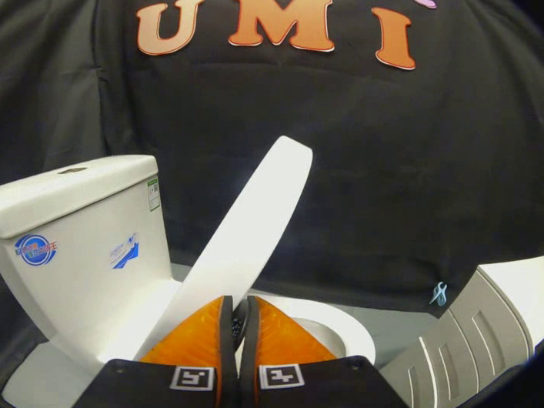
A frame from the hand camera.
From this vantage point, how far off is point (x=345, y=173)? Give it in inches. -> approximately 38.9 inches
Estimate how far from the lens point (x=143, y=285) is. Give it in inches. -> approximately 18.6 inches
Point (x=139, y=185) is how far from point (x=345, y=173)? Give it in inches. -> approximately 30.7 inches
